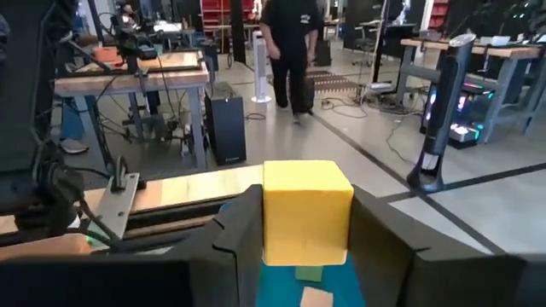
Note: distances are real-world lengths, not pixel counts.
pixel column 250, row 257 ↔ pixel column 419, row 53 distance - 385cm
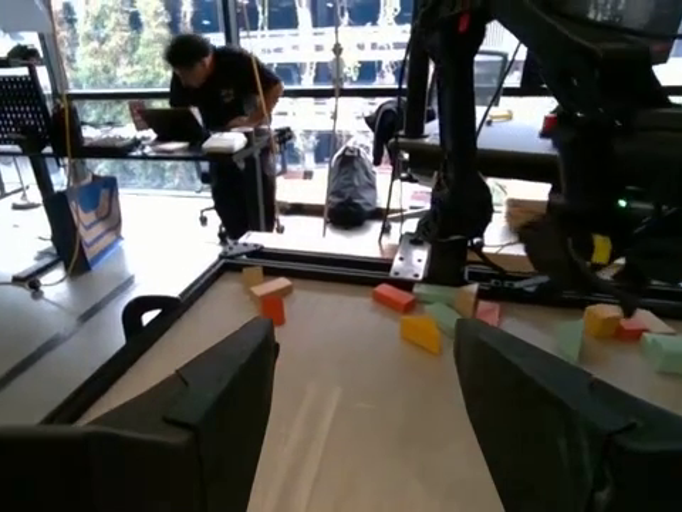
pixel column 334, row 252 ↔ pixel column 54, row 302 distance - 228cm
